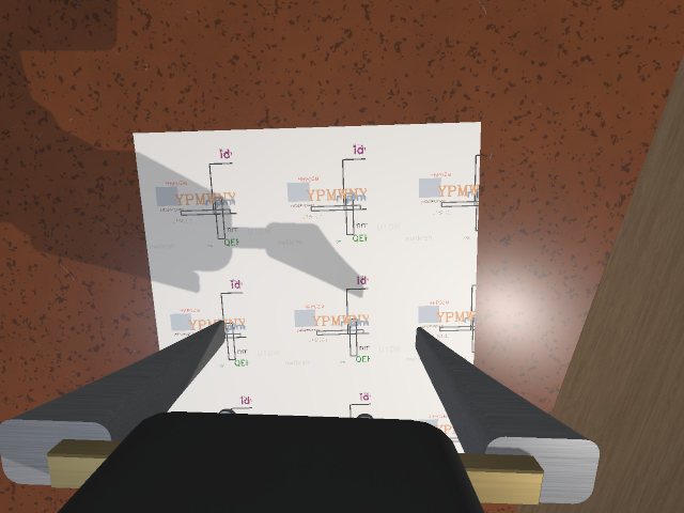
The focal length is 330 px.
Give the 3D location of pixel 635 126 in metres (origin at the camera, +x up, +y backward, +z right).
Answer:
(0.079, -0.202, 0.178)

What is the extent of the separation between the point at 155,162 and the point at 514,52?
0.224m

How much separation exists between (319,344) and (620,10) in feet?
0.881

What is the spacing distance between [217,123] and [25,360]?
205 mm

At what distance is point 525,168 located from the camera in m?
0.206

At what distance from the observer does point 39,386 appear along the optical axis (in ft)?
0.745

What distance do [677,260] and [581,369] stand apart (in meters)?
0.489

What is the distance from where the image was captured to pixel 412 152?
0.204m

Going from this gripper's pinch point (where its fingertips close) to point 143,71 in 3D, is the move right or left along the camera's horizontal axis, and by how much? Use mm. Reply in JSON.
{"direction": "left", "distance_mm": 105}

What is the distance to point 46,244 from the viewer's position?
0.696 feet

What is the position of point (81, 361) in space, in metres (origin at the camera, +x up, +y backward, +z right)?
(-0.071, -0.224, -0.175)

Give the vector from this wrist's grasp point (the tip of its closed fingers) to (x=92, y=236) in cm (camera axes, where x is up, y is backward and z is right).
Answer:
(5.3, -3.6, -14.7)

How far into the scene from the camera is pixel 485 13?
7.58 inches

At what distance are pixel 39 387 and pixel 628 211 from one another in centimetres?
149.1

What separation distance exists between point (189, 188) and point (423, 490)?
20.2 cm

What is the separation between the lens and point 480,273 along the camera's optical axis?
21.6cm

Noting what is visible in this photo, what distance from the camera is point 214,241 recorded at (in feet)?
0.696

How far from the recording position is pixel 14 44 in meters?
0.194

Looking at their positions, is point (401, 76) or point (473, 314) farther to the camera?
point (473, 314)

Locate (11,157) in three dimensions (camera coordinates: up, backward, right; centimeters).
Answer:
(6.0, -20.4, -20.2)

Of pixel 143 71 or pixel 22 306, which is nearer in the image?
pixel 143 71

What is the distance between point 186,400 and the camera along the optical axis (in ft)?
0.750

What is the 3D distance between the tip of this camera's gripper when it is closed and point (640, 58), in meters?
0.245
